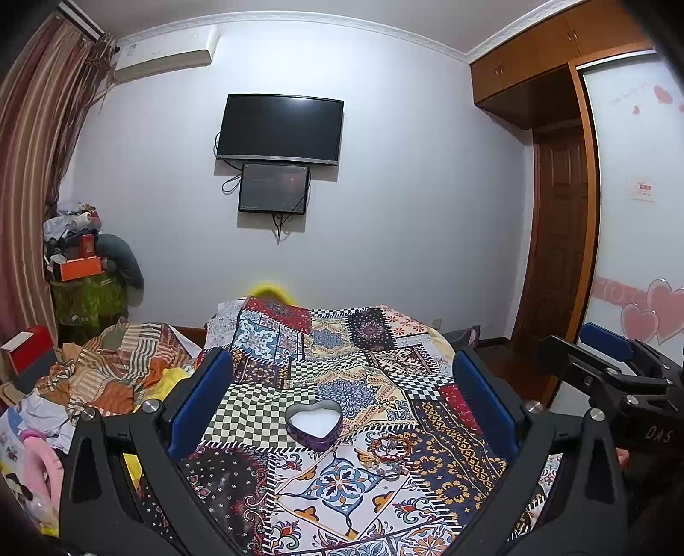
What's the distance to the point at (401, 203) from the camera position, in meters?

1.65 meters

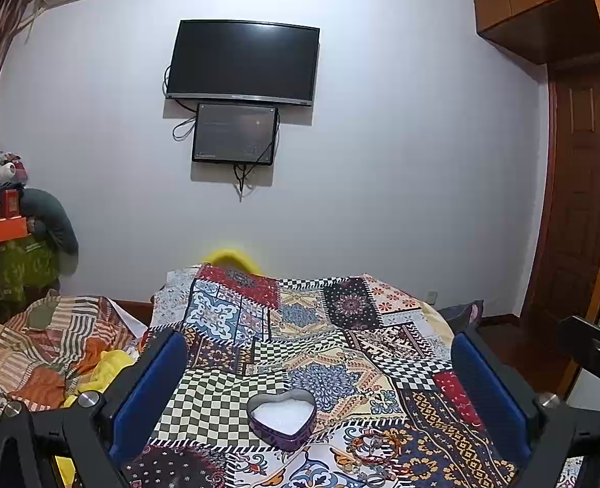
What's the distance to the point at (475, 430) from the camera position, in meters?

0.34 meters

